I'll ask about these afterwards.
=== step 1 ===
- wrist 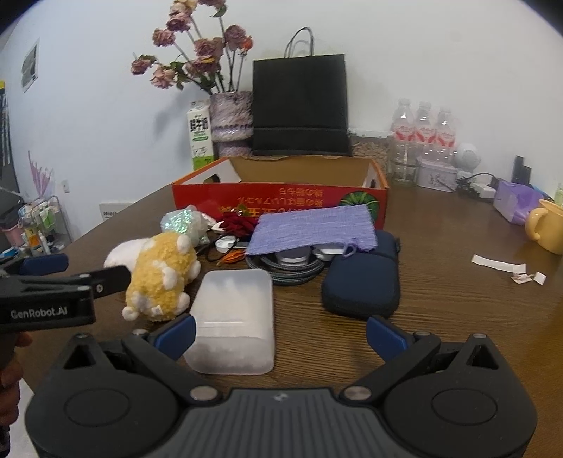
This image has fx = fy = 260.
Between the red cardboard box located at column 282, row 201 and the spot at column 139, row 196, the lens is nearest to the red cardboard box located at column 282, row 201.
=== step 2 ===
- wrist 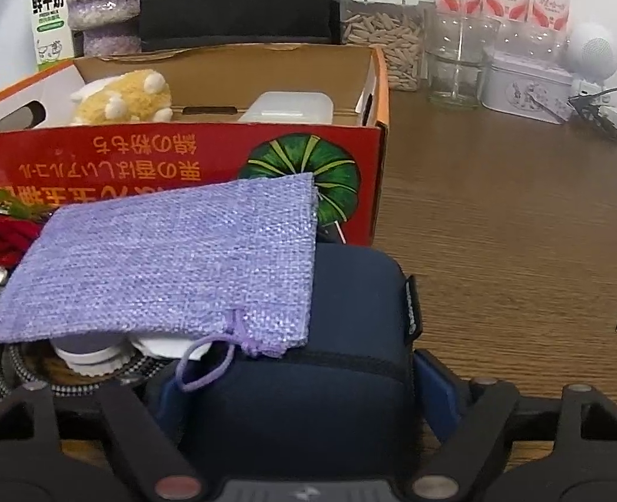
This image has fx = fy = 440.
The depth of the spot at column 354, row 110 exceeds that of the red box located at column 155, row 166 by 196 millimeters.
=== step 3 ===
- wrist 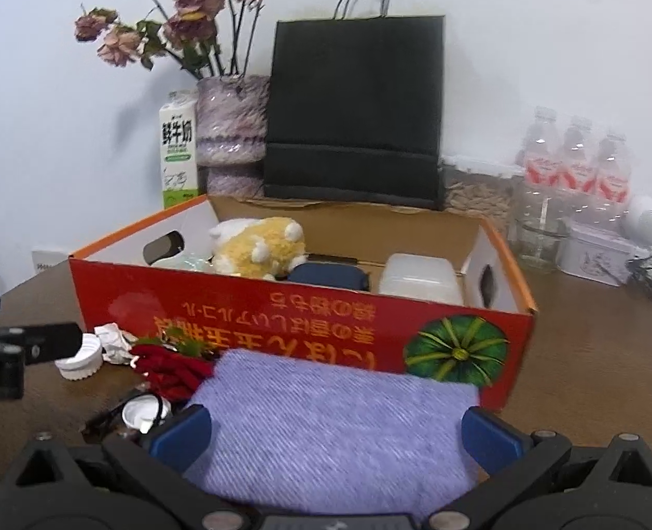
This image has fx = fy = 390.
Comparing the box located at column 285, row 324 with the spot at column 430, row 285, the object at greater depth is the spot at column 430, row 285.
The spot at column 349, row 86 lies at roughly 506 millimeters from the camera.
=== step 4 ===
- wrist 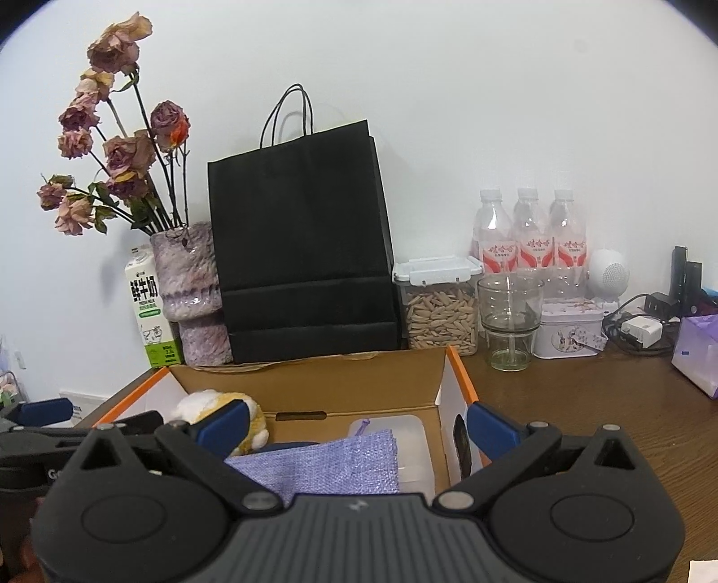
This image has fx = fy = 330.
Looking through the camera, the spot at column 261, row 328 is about 478 millimeters away.
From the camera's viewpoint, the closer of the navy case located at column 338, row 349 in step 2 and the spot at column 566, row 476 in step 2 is the spot at column 566, row 476 in step 2.
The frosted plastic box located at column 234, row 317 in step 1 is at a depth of 180 millimeters.
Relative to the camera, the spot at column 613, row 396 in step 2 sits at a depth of 151 millimeters.
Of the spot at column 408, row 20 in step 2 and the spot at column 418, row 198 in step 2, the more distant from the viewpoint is the spot at column 408, row 20 in step 2.
